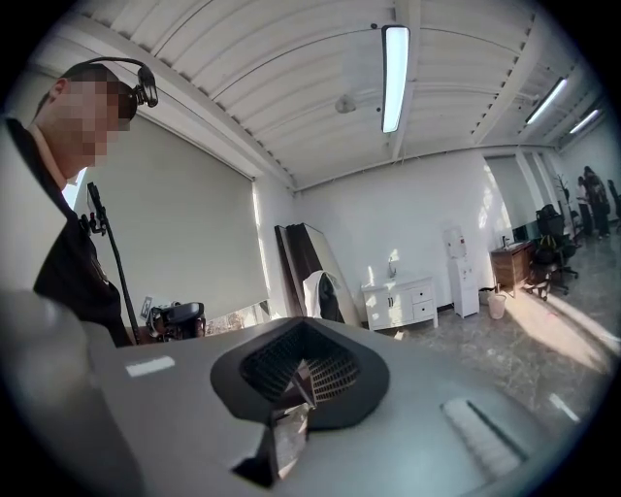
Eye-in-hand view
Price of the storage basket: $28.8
<question>In this image, which is closer: the spot at pixel [419, 231] or the distant white drawer cabinet at [400, 301]?</question>
<answer>the distant white drawer cabinet at [400, 301]</answer>
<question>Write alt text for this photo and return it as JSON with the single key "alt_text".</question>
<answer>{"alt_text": "Fisheye view over a grey surface with a black gripper in front, a person wearing a head-mounted device on the left, and a bright room with white furniture behind."}</answer>
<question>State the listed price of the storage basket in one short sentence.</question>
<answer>The storage basket is priced at $28.8.</answer>
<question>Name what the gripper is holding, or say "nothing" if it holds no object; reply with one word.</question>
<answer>Nothing</answer>
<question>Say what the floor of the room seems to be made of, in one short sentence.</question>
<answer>The floor seems to be made of polished stone or marble-look tile.</answer>
